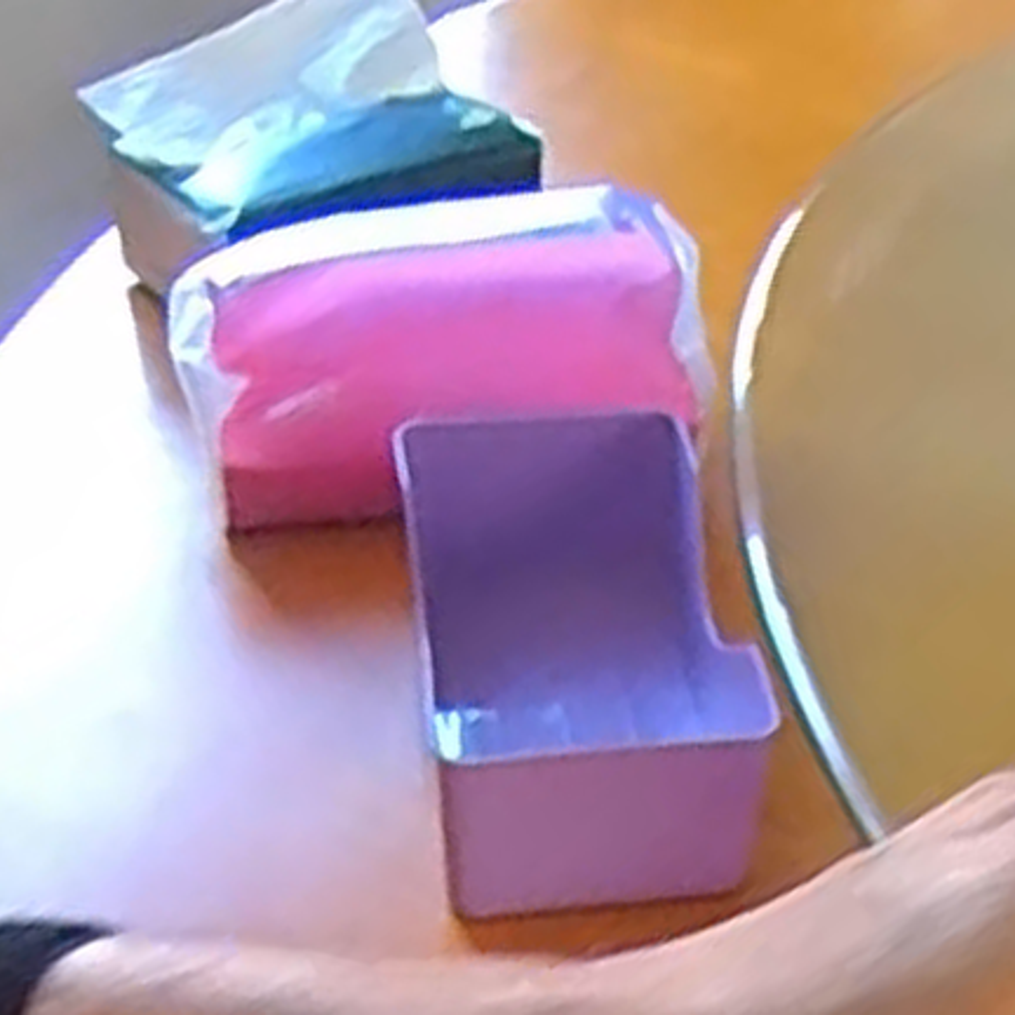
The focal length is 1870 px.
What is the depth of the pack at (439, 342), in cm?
62.0
